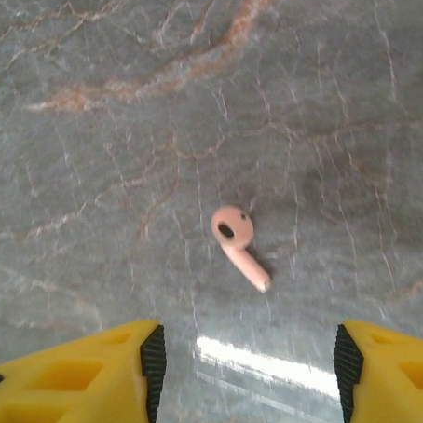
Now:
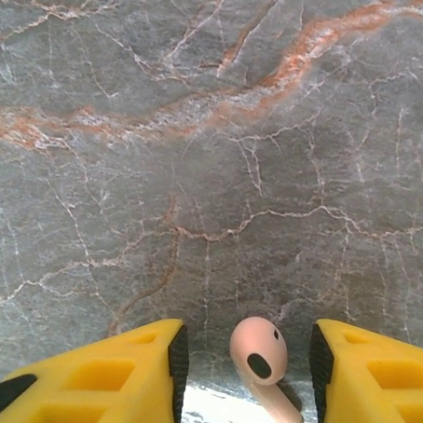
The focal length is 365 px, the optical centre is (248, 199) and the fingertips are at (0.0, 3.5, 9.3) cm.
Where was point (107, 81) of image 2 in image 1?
[122, 58]
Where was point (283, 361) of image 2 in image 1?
[248, 231]
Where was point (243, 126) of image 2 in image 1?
[211, 74]
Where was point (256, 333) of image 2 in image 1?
[226, 213]
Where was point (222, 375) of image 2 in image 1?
[215, 254]
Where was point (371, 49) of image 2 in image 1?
[292, 4]
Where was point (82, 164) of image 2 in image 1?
[113, 117]
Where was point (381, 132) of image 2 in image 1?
[306, 64]
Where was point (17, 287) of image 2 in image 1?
[82, 206]
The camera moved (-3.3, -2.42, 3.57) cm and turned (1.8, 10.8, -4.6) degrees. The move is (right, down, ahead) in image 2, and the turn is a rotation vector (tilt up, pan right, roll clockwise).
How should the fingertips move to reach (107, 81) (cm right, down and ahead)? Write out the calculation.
Same point in image 1: (122, 58)
Lens distortion: small
Without the rotation = (122, 58) rotated by (-1.8, -10.8, 4.6) degrees = (54, 46)
Parallax in x = 54 − 107 = -53 px
Pixels from centre = 54 − 248 = -194 px
Depth = (focal length × move right − pixels from centre × move ahead) ÷ parallax = (365 × (-3.3) − (-194) × 3.57) ÷ (-53) = (-1204.5 − (-692.58)) ÷ (-53) = -511.92 ÷ (-53) = 9.7 cm
Right of the camera = (x − centre x) × depth ÷ focal length = (107 − 248) × 9.7 ÷ 365 = -3.7 cm
Down from the camera = (y − centre y) × depth ÷ focal length = (81 − 199) × 9.7 ÷ 365 = -3.1 cm
Offset = (right, down, depth) − fingertips = (-3.7, -3.1, 9.7) − (0.0, 3.5, 9.3) = (-3.7, -6.6, 0.4) cm
Is that point where the fingertips would close? no
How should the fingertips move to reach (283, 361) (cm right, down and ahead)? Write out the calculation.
Same point in image 1: (248, 231)
Lens distortion: small
Without the rotation = (248, 231) rotated by (-1.8, -10.8, 4.6) degrees = (175, 240)
Parallax in y = 240 − 361 = -121 px
Pixels from centre = 240 − 199 = 41 px
Depth = (focal length × move down − pixels from centre × move ahead) ÷ parallax = (365 × (-2.42) − 41 × 3.57) ÷ (-121) = (-883.3 − 146.37) ÷ (-121) = -1029.67 ÷ (-121) = 8.5 cm
Right of the camera = (x − centre x) × depth ÷ focal length = (283 − 248) × 8.5 ÷ 365 = 0.8 cm
Down from the camera = (y − centre y) × depth ÷ focal length = (361 − 199) × 8.5 ÷ 365 = 3.8 cm
Offset = (right, down, depth) − fingertips = (0.8, 3.8, 8.5) − (0.0, 3.5, 9.3) = (0.8, 0.3, -0.8) cm
Is that point where the fingertips would close? yes
